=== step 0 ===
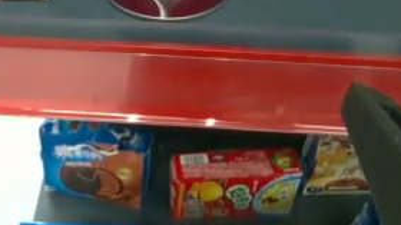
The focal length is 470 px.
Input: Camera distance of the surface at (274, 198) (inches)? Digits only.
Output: 23.1
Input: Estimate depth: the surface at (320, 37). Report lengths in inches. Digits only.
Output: 8.8
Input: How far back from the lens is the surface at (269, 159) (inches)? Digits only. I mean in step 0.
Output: 22.4
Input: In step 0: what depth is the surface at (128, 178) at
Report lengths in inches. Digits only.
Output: 22.5
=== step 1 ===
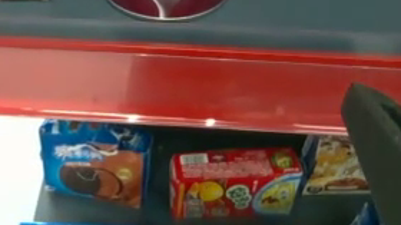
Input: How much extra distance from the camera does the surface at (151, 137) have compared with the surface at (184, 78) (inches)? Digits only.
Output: 13.2
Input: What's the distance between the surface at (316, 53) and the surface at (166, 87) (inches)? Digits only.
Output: 2.7
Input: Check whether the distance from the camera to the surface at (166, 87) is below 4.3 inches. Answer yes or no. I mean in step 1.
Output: no
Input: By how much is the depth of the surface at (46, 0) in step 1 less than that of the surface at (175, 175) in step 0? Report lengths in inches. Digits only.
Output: 12.9
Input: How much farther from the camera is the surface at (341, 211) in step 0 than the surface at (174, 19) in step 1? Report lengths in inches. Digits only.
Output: 16.4
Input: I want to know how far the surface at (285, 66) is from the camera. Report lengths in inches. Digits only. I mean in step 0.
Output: 8.7
